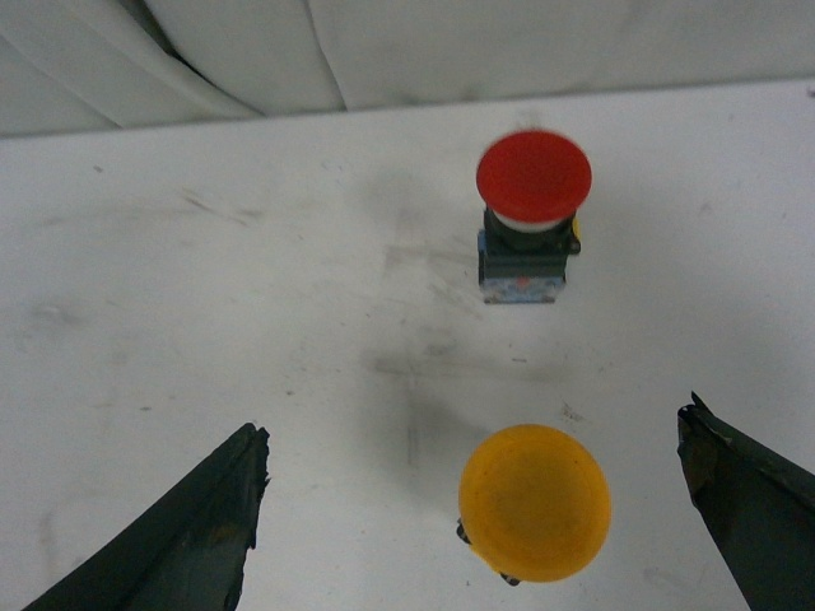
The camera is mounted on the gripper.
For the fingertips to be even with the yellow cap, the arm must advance 1.0 cm.
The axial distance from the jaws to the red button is 8.3 cm.
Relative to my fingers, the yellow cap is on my right.
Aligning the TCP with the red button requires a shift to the right.
